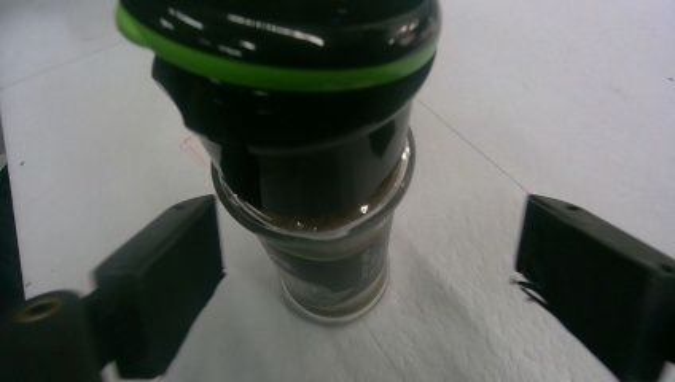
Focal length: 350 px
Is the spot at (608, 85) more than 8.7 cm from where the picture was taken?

yes

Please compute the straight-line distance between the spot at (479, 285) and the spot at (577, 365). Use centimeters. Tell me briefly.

It's about 3.8 cm.

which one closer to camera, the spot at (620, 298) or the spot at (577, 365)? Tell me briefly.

The closer one is the spot at (620, 298).

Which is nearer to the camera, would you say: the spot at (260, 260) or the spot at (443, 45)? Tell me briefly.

The closer one is the spot at (260, 260).

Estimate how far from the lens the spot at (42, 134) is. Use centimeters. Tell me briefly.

The spot at (42, 134) sits about 19.1 cm away.

